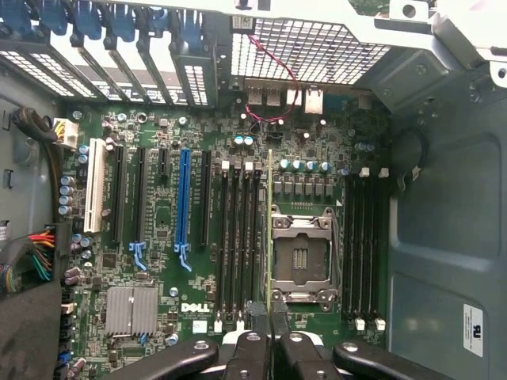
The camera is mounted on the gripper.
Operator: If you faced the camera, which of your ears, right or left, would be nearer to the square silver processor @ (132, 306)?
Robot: Right.
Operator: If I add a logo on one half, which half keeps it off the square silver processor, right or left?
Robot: Right.
